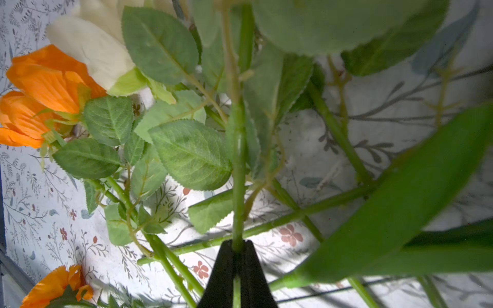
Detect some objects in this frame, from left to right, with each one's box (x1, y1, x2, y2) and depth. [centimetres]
1. orange flower: [20, 265, 93, 308], 20.4 cm
2. white rose: [47, 0, 176, 95], 10.6 cm

